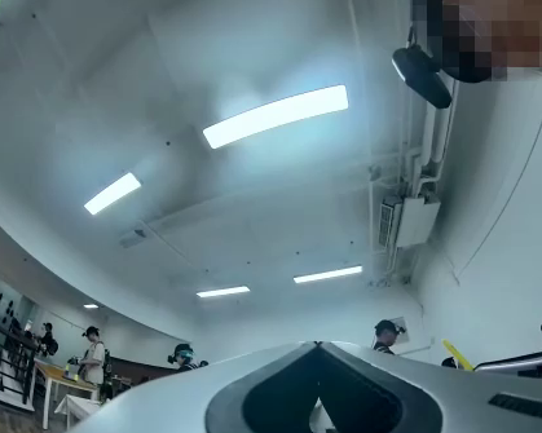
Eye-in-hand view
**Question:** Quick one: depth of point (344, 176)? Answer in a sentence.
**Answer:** It's roughly 2.60 meters from the lens.

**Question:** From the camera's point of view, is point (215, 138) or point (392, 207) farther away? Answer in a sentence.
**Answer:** That's point (392, 207).

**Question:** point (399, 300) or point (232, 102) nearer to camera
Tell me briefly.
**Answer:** Point (232, 102), by the look of it.

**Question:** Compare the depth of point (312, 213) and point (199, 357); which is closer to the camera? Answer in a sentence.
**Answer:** Point (312, 213) is closest.

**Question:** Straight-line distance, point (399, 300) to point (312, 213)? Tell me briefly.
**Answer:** Straight line: 3.06 meters.

